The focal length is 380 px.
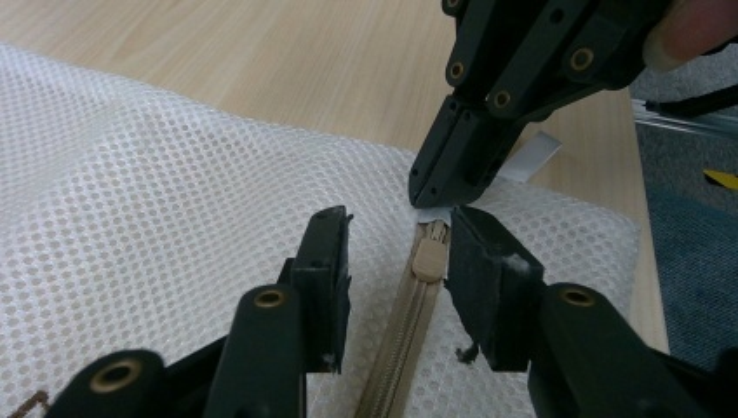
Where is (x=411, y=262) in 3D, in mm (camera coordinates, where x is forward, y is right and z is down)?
(132, 15, 18)

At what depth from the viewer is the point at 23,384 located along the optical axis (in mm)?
112

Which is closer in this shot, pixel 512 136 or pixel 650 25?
pixel 650 25

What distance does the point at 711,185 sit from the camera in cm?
108.8

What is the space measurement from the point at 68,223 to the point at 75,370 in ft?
0.177

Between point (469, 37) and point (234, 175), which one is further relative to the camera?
point (234, 175)

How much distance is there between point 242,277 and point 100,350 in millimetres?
48

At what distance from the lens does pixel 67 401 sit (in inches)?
2.03

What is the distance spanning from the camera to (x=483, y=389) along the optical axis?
110 millimetres

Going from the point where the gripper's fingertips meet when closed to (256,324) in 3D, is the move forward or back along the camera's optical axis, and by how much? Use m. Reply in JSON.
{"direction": "back", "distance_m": 0.050}

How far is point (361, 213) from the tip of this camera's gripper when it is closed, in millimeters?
30

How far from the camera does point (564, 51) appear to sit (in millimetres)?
93

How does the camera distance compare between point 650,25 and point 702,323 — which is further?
point 702,323

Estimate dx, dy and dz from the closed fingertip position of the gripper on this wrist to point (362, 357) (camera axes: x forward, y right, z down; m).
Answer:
(0.004, -0.012, 0.039)

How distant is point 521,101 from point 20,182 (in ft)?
0.617

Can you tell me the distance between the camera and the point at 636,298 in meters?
0.134

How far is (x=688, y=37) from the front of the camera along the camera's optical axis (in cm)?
8.3

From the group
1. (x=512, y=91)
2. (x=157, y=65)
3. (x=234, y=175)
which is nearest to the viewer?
(x=512, y=91)

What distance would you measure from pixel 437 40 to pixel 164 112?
148 millimetres

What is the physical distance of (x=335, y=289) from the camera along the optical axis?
0.075 metres

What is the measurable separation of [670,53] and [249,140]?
0.467 ft

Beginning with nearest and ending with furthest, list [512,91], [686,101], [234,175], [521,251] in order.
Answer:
[521,251], [512,91], [234,175], [686,101]

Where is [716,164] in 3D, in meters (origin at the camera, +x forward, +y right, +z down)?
(1.132, 1.048, -0.135)

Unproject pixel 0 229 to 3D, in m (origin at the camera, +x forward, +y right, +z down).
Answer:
(0.138, -0.136, 0.007)

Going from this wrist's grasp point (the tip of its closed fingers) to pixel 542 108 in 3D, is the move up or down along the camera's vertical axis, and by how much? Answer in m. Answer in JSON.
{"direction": "up", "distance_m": 0.035}

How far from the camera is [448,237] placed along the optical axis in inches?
5.40
